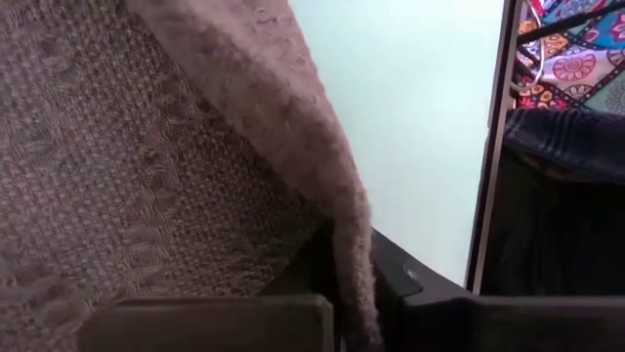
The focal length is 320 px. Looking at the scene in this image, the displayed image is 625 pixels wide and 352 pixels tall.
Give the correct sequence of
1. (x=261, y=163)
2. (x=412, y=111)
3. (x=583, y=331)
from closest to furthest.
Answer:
(x=583, y=331) → (x=261, y=163) → (x=412, y=111)

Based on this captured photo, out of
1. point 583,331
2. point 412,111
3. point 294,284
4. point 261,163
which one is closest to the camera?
point 583,331

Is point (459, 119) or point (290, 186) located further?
point (459, 119)

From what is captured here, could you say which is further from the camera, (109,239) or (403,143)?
(403,143)

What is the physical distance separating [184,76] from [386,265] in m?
0.070

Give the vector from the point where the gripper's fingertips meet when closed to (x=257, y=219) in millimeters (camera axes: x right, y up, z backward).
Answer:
(-28, 7, 12)

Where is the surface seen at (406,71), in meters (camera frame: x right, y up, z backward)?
(0.037, 0.044, -0.128)

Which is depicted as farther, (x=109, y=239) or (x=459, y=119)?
(x=459, y=119)

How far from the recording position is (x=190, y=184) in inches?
3.49

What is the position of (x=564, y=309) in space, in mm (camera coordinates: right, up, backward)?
(28, -14, -35)

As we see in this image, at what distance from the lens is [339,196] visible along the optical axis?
91mm

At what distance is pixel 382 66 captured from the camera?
0.121 metres

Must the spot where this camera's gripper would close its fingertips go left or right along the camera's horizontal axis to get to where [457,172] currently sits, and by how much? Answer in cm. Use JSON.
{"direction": "right", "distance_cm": 5.7}

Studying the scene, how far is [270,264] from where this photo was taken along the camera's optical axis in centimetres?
10.2

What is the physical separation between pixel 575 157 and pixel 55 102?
24.65 inches

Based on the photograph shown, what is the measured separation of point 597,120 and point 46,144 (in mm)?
674

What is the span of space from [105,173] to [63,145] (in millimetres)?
11

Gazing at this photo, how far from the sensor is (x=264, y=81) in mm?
85

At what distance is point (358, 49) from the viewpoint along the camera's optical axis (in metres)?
0.115

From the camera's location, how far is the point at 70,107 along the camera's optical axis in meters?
0.076

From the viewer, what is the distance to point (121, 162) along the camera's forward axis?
82 mm

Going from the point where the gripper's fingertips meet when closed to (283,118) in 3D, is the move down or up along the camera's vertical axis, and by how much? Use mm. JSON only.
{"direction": "up", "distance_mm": 36}

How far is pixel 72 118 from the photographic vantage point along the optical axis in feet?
0.252

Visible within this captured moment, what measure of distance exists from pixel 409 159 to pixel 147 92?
9.7cm

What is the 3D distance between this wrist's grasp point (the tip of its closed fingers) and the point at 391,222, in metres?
0.026

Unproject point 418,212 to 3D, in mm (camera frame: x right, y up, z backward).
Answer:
(44, -14, -134)

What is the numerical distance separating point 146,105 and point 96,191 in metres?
0.026
